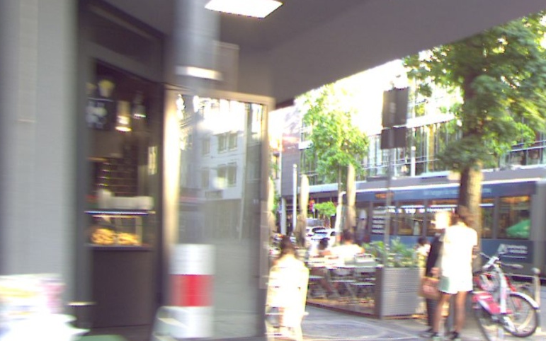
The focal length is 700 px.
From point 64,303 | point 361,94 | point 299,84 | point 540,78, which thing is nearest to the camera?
point 64,303

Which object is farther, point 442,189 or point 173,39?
point 442,189

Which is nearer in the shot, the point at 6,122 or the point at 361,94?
the point at 6,122

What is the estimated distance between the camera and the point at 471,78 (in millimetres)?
9520

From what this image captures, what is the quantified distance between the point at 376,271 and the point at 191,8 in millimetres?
9256

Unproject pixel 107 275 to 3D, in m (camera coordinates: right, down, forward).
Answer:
(-1.86, 1.17, 8.15)

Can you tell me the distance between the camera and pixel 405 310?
11321 mm

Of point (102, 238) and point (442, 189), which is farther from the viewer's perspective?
point (442, 189)

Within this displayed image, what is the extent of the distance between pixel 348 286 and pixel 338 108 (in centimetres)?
3196

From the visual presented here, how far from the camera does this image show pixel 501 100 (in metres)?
10.4

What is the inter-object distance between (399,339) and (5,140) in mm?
5905

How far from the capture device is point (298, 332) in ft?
28.3

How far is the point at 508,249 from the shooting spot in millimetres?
20005

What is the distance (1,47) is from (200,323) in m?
3.40

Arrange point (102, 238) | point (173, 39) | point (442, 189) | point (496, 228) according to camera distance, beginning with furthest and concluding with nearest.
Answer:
1. point (442, 189)
2. point (496, 228)
3. point (102, 238)
4. point (173, 39)

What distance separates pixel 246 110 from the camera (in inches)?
272

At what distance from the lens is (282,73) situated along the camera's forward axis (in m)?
10.5

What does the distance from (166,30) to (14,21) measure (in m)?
2.03

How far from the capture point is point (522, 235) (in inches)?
769

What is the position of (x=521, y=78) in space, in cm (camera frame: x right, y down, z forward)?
(337, -120, 927)

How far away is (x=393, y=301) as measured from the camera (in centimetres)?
1107

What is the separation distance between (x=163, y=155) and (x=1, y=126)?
6.47ft

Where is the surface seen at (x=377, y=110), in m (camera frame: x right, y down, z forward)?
(1.72, -0.93, 11.37)
